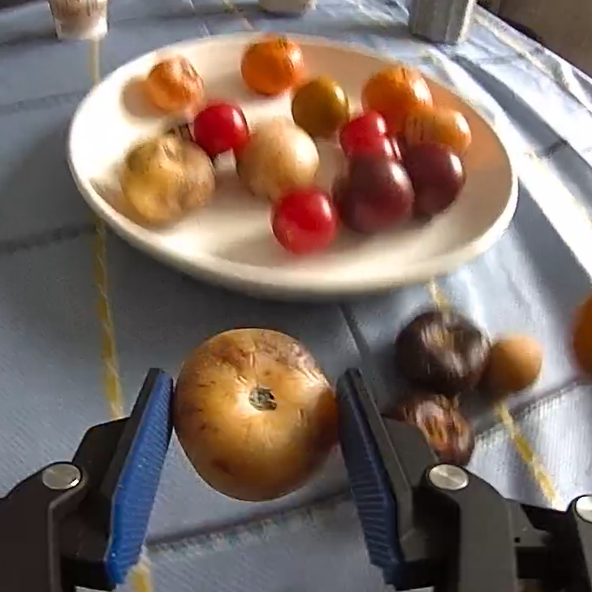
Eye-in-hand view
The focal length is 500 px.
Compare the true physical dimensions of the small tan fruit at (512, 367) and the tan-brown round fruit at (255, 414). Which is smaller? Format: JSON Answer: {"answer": "small tan fruit"}
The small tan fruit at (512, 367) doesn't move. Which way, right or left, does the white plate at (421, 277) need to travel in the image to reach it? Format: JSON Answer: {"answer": "right"}
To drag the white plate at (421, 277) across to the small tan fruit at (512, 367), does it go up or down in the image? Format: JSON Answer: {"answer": "down"}
